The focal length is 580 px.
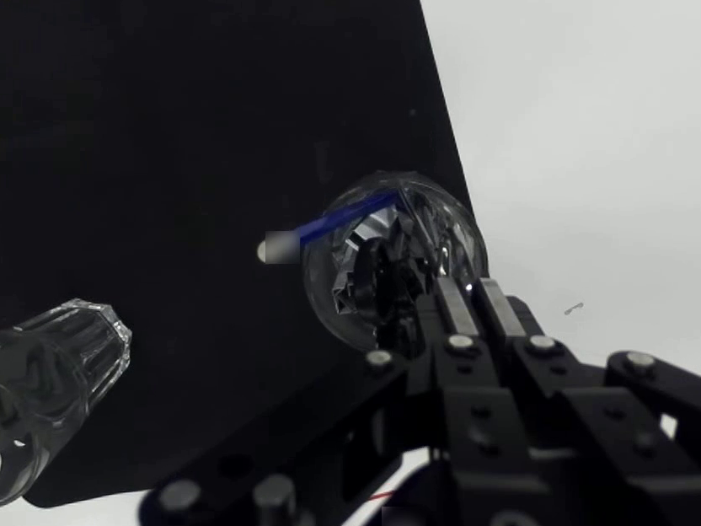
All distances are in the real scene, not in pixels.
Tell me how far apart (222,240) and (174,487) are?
0.297 metres

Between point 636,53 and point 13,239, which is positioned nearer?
point 636,53

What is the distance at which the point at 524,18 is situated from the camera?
325mm

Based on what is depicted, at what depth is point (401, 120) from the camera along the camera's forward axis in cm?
34.5

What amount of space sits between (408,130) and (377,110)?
22 millimetres

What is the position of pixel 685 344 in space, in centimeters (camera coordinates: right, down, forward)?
(21.4, 5.2, 36.9)

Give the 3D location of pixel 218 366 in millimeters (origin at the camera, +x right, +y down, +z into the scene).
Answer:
(-90, 71, 399)

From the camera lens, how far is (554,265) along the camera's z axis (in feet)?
1.187

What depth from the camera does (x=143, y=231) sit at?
37.6cm

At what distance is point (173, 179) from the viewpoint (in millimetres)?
366

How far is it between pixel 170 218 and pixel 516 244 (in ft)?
0.725

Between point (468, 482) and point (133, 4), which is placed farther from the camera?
point (133, 4)

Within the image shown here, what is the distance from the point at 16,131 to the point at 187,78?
11.8 cm

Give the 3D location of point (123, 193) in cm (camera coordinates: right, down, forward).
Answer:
(-14.6, -4.5, 37.1)

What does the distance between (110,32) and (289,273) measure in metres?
0.182

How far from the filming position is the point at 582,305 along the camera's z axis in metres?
0.368

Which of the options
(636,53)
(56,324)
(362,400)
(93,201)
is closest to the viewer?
(362,400)

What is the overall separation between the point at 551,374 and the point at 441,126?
0.249 m

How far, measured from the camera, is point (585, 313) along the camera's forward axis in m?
0.369

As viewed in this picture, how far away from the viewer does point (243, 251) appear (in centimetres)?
37.5

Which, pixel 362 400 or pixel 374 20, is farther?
pixel 374 20

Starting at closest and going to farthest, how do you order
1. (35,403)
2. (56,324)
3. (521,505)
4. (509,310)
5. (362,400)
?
(521,505) → (362,400) → (509,310) → (35,403) → (56,324)

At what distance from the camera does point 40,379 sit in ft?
0.968
